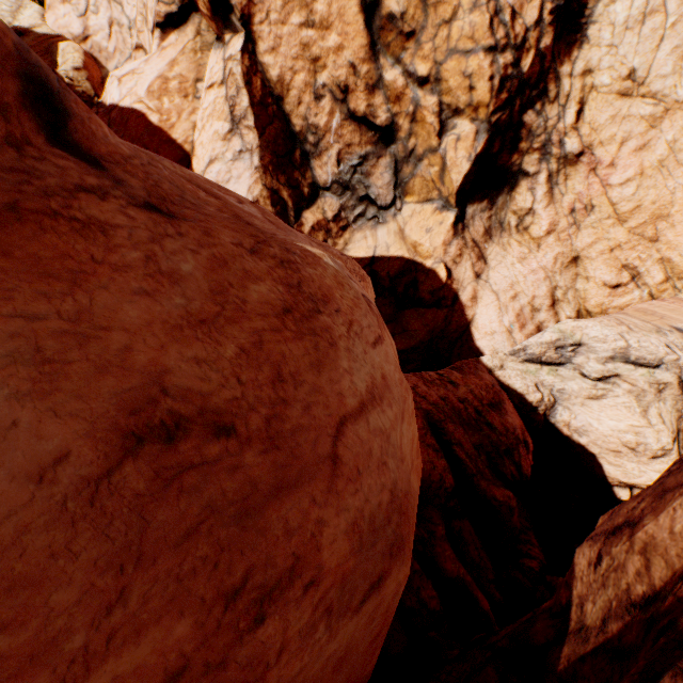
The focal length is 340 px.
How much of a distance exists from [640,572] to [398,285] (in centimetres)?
1391

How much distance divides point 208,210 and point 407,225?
1527cm

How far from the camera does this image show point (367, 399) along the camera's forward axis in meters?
2.96

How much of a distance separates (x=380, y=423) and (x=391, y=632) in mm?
7647

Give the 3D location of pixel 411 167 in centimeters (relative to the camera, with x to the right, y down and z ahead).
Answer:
(332, -829, 1623)

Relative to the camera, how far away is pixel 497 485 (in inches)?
405

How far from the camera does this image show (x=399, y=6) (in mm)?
12781

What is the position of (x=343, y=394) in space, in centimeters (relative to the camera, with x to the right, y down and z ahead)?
(1, 43, 275)

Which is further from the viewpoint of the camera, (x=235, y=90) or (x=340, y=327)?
(x=235, y=90)

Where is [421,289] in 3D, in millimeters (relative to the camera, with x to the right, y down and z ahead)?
(3718, -2420, 15969)

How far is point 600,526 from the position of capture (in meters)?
5.34

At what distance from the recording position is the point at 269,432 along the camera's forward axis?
2080 millimetres

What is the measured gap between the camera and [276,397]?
89.3 inches

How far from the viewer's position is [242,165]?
15.9 metres

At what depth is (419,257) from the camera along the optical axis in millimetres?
16375

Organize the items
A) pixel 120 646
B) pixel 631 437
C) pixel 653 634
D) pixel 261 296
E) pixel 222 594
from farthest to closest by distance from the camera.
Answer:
pixel 631 437 → pixel 653 634 → pixel 261 296 → pixel 222 594 → pixel 120 646

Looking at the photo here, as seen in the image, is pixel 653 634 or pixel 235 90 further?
pixel 235 90

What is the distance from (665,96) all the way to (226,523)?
70.3 ft

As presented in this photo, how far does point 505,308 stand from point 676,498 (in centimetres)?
1227

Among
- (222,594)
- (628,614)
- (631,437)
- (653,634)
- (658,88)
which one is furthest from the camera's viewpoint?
(658,88)

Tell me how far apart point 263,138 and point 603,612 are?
18.8 metres

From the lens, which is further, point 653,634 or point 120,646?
point 653,634

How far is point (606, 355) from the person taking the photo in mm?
12672
